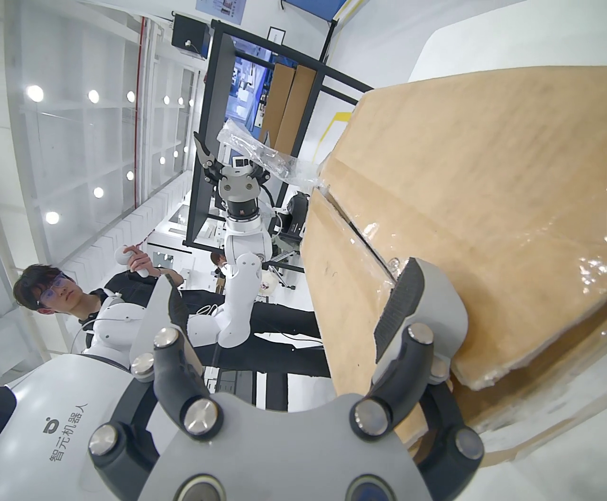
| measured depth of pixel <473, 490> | 21.4cm |
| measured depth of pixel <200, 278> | 418.4cm |
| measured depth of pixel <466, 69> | 32.9cm |
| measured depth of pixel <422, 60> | 44.3cm |
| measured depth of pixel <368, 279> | 17.2cm |
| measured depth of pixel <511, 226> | 8.8cm |
